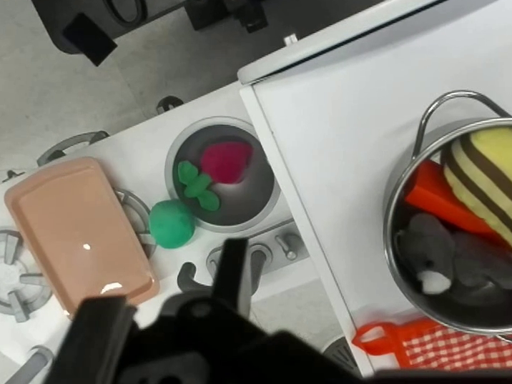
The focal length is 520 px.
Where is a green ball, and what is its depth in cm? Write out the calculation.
Pixel: (172, 227)
Edges: (160, 201), (181, 245)
Size in the image = √((181 − 160)² + (245 − 201)²) = 49 px
Physical size ≈ 6.6 cm
Distance from the camera = focal length × physical size / size in the image = 520 × 6.6 / 49 = 70.0 cm
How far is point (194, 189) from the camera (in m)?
0.74
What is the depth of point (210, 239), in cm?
74.7
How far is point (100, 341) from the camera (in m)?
0.10
